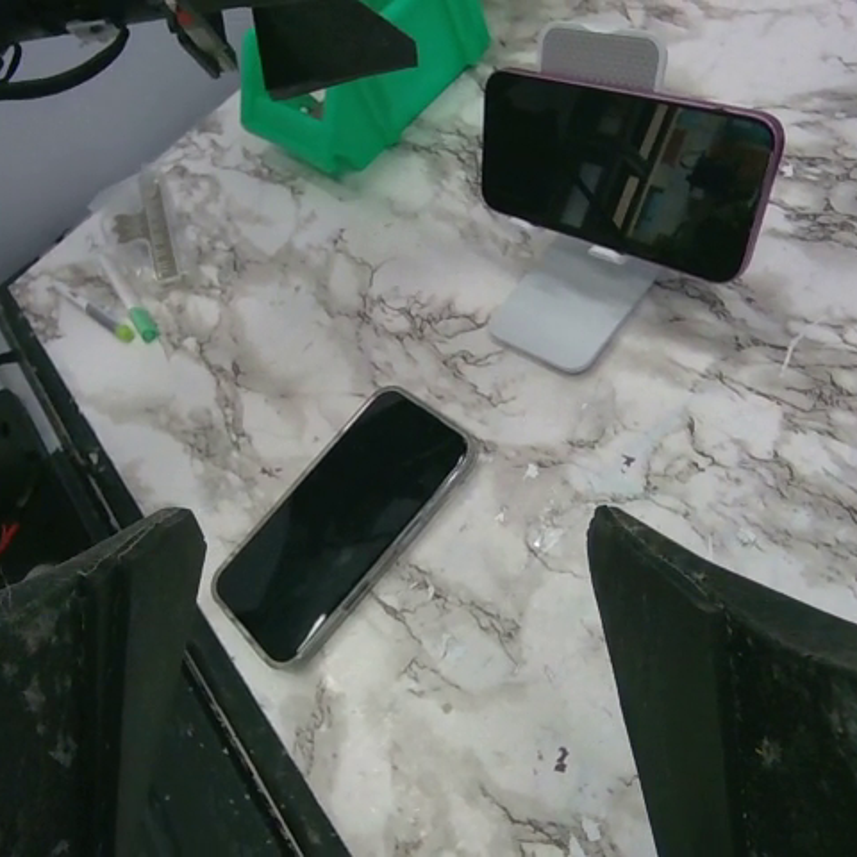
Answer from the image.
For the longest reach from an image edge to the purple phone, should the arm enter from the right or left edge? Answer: Left.
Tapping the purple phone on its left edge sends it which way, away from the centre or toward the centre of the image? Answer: Away from the centre.
